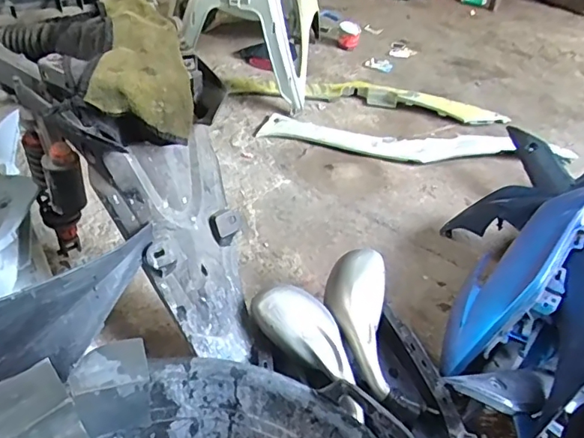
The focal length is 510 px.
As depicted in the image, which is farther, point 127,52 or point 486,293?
point 486,293

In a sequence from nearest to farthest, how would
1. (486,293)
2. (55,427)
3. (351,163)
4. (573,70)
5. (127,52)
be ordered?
(55,427) < (127,52) < (486,293) < (351,163) < (573,70)

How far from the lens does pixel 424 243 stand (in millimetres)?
1049

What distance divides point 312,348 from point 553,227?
45.9 centimetres

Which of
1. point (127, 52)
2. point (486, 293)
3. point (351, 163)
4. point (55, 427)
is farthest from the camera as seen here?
point (351, 163)

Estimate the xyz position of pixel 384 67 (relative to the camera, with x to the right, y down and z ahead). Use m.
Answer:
(0.294, -0.481, 1.621)

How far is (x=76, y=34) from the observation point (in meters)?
0.70

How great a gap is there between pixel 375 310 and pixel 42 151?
0.55 meters

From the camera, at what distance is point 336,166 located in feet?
4.04

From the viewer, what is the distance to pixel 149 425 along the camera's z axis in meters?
0.55

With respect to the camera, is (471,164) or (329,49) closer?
(471,164)

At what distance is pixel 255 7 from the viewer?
1220 mm

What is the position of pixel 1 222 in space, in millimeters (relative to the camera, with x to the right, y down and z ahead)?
(-454, 5, 791)

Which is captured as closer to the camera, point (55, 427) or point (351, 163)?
point (55, 427)

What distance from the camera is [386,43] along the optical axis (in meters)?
1.76

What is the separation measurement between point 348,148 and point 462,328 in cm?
63.2

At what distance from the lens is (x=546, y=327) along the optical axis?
2.546 ft

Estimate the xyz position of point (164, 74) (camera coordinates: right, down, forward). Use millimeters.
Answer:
(-151, -171, 600)

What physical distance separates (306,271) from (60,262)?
0.45 metres

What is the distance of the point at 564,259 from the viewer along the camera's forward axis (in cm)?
77.5

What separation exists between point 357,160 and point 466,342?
23.24 inches

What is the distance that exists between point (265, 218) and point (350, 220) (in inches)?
7.23

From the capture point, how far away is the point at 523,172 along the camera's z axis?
114.9 cm
